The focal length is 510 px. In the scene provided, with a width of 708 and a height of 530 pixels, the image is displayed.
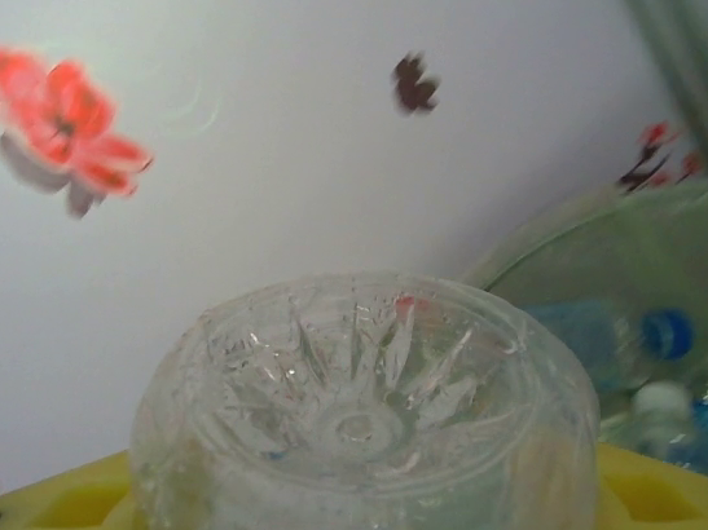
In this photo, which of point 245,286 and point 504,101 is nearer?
point 504,101

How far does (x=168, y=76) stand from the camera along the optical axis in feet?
1.106

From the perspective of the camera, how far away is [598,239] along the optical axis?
333 mm

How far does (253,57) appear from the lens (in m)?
0.340

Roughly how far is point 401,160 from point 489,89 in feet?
0.271

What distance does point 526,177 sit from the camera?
40.0 centimetres

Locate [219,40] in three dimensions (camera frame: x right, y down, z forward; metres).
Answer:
(-0.090, -0.150, 0.333)

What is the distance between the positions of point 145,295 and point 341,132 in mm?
199

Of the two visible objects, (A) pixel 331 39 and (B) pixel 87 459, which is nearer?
(A) pixel 331 39

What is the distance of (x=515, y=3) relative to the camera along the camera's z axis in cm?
34.8

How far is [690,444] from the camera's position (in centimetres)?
29.3

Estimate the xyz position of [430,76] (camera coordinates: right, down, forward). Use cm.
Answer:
(5.5, -13.6, 36.0)

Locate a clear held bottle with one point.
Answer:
(359, 424)

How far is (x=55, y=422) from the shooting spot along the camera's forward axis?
0.430 meters

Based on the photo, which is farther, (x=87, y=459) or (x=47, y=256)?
(x=87, y=459)

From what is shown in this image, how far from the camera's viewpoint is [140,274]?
15.33 inches

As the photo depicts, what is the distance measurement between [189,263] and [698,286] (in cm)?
35.5
